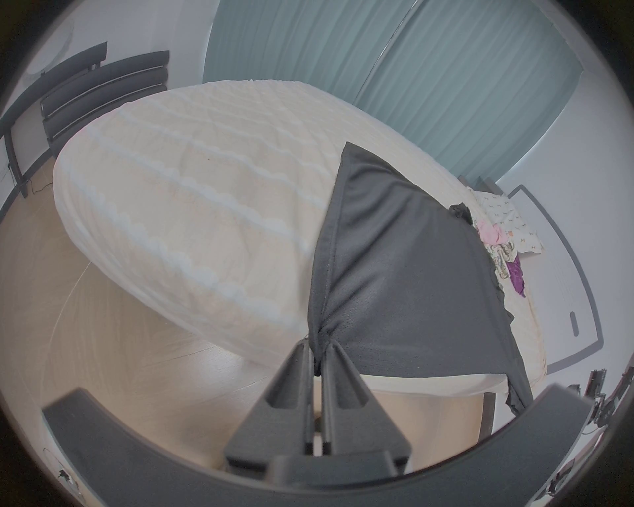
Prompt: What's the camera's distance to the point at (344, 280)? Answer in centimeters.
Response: 16.4 cm

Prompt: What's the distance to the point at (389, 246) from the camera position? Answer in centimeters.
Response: 21.4 cm

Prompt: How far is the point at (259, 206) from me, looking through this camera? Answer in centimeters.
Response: 17.8 cm

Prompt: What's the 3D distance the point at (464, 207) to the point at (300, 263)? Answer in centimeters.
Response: 51.4 cm

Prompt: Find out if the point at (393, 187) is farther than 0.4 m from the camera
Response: nope

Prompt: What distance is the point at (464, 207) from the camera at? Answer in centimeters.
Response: 38.8 cm

